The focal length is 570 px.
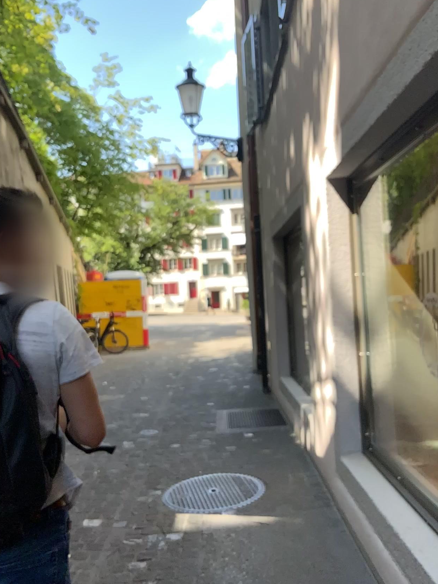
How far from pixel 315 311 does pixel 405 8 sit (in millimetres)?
2272

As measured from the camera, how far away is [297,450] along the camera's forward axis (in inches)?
194

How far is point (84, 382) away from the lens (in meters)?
1.41

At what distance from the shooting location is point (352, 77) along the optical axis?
2.60 m

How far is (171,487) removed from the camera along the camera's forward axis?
4.13 metres

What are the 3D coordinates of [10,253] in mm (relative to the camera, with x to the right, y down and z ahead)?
(-539, -99, 1484)

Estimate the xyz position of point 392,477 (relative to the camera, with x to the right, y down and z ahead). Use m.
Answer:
(0.87, 0.93, 2.83)

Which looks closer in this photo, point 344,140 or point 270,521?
point 344,140

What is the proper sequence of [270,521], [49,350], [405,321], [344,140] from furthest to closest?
[270,521] > [344,140] > [405,321] > [49,350]

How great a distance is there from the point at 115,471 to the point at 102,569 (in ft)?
5.52

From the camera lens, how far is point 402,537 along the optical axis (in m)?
2.25

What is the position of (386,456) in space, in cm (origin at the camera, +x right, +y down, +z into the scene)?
(91, 89, 306)

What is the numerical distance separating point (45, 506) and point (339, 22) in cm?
261

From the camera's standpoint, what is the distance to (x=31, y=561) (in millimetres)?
1281

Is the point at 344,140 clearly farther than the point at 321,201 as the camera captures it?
No

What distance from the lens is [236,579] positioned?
2759 mm

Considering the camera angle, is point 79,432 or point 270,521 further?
point 270,521

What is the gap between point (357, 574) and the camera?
8.86ft

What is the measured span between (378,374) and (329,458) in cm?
94

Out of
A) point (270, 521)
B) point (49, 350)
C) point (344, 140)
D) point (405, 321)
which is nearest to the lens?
point (49, 350)

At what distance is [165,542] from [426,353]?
1.88m

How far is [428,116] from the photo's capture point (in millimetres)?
2150

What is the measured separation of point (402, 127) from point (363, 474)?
5.89 feet
